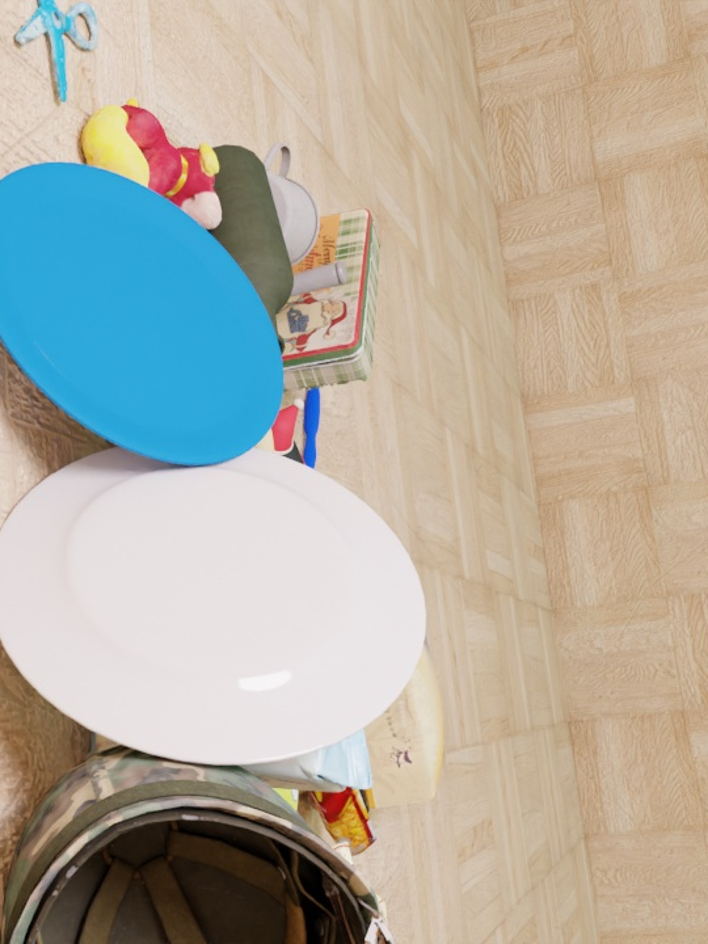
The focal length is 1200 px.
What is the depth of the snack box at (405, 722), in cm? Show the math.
Endpoints: (423, 648), (434, 796)
Physical size: about 14.7 cm
Apparent size = sqrt((434 - 423)^2 + (796 - 648)^2) = 148 px
Depth = focal length * physical size / apparent size = 1200 * 14.7 / 148 = 119.2 cm
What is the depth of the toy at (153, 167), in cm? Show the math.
Endpoints: (81, 130), (221, 206)
Physical size: about 11.8 cm
Apparent size = sqrt((221 - 81)^2 + (206 - 130)^2) = 159 px
Depth = focal length * physical size / apparent size = 1200 * 11.8 / 159 = 89.1 cm
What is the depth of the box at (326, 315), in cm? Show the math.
Endpoints: (331, 213), (323, 387)
Physical size: about 16.3 cm
Apparent size = sqrt((331 - 323)^2 + (387 - 213)^2) = 174 px
Depth = focal length * physical size / apparent size = 1200 * 16.3 / 174 = 112.4 cm
